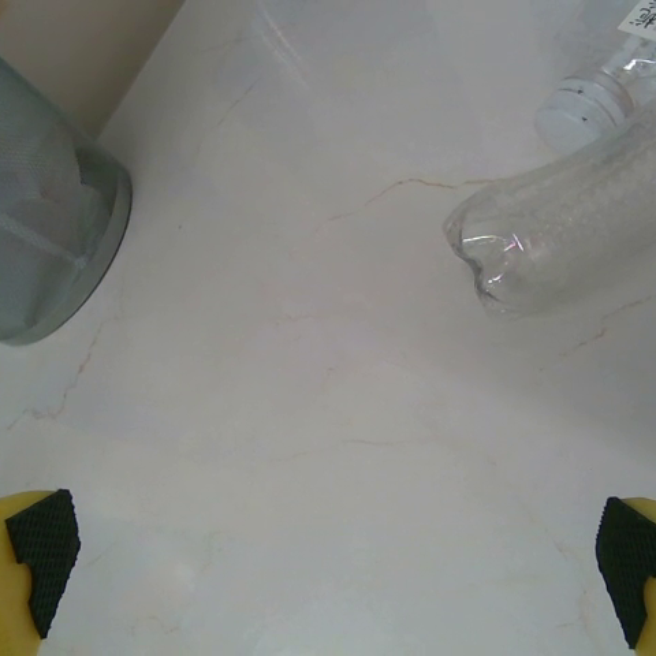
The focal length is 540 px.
Prompt: Reading the photo as a north-up map, which of the bottle at (540, 233) or the white cap at (588, 105) would you reach first when walking in from its southern edge?
(A) the bottle
(B) the white cap
Response: (A) the bottle

Prompt: If the bottle at (540, 233) were removed, would the number of items to the left of the gripper, from the camera's view, go down?
(A) yes
(B) no
Response: (B) no

Prompt: Mirror this picture across its horizontal midline: is the white cap at (588, 105) now left or right of centre?
(A) right
(B) left
Response: (A) right

Prompt: If you cropped rows off the top of the photo one at a time, which of the bottle at (540, 233) or the white cap at (588, 105) would disappear first?
(A) the bottle
(B) the white cap
Response: (B) the white cap

